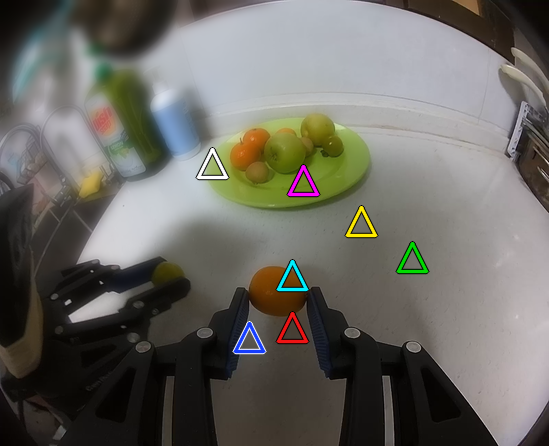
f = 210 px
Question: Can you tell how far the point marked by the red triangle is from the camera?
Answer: 15.3 cm

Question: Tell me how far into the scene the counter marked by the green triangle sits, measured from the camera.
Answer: 16.9 cm

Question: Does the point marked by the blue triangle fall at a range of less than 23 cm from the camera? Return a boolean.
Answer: true

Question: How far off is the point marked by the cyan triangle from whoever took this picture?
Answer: 12.2 cm

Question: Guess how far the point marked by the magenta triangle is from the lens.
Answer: 24.7 cm

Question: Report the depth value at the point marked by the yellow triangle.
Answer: 20.4 cm

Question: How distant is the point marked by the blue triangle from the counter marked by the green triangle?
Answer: 16.1 cm

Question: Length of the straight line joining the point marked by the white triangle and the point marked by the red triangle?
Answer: 24.0 cm

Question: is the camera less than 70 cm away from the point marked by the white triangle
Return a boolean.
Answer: true

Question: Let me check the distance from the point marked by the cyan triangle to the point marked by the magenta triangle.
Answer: 15.5 cm

